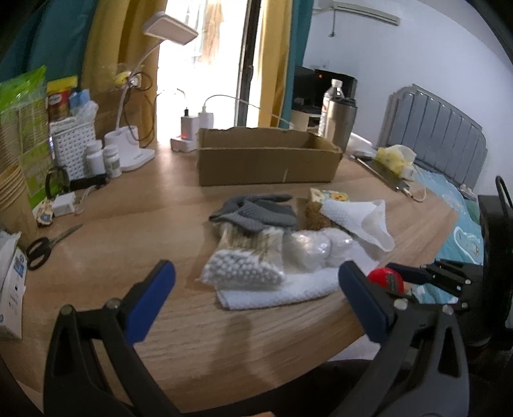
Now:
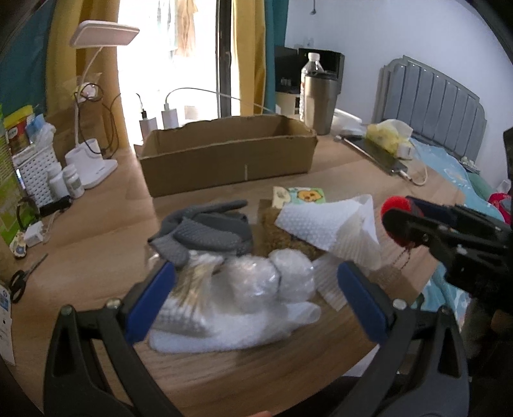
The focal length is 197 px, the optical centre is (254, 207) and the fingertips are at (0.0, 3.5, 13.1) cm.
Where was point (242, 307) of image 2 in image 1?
[303, 266]
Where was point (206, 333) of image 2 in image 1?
[279, 285]
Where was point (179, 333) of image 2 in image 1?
[251, 289]
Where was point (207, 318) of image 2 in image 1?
[283, 271]
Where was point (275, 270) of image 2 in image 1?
[328, 238]
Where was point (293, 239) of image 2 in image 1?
[332, 223]
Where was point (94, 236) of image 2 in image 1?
[141, 213]
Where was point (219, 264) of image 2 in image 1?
[282, 236]
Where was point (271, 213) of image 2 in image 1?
[314, 205]
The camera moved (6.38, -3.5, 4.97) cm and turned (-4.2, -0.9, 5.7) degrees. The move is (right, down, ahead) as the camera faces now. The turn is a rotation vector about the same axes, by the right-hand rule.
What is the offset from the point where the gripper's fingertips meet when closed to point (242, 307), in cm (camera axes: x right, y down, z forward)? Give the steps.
Match in image 1: (303, 266)
Lens distortion: too large to triangulate
Depth ≈ 12.8 cm
Right of the camera ≈ -0.9 cm
Down from the camera ≈ 7.2 cm
From the fingertips = (right, down, depth) - fingertips = (-0.9, 7.2, 12.8) - (0.0, 3.5, 13.1) = (-0.9, 3.7, -0.3) cm
Would closing now pinch that exact spot? no
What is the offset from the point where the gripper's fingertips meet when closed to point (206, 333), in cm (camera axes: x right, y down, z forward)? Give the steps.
Match in image 1: (279, 285)
Lens distortion: too large to triangulate
Depth ≈ 11.3 cm
Right of the camera ≈ -3.4 cm
Down from the camera ≈ 8.8 cm
From the fingertips = (right, down, depth) - fingertips = (-3.4, 8.8, 11.3) - (0.0, 3.5, 13.1) = (-3.4, 5.3, -1.8) cm
Would closing now pinch that exact spot? no
